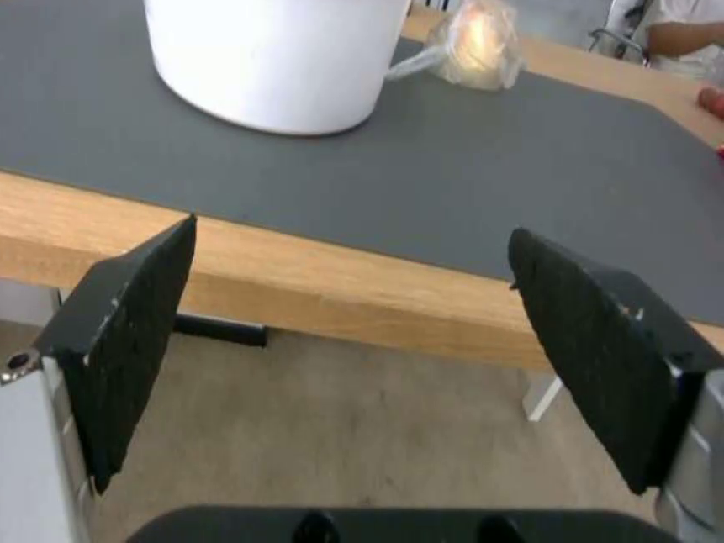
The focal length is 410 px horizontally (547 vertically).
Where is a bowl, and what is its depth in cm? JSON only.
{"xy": [274, 30], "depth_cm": 25.2}
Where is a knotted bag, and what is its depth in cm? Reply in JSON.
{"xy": [479, 44], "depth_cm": 43.4}
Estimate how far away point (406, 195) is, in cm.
28.2
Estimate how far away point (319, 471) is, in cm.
96.0
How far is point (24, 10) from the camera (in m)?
0.352
